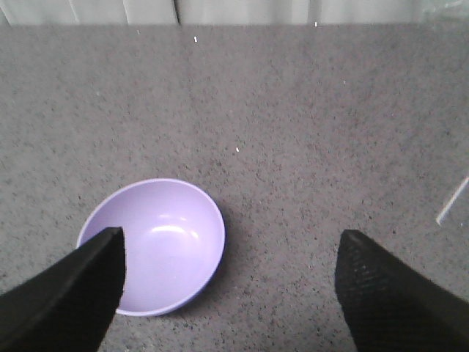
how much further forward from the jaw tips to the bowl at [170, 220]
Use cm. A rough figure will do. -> Approx. 24 cm.
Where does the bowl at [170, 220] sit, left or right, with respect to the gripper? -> Left.
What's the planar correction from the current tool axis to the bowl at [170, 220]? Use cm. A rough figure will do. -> Left: 7 cm; down: 12 cm.
